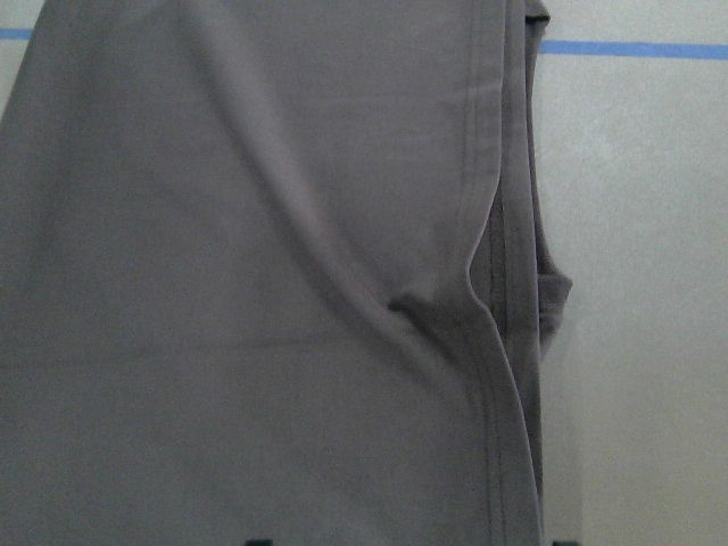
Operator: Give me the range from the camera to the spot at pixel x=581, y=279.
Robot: About 26.1 centimeters
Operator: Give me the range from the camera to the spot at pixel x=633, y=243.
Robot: About 26.3 centimeters
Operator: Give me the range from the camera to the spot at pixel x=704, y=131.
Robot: About 28.0 centimeters
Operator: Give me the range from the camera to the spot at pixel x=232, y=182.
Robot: About 31.2 centimeters
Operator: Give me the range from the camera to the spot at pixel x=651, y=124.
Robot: About 28.6 centimeters
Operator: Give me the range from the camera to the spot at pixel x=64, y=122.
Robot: About 34.9 centimeters
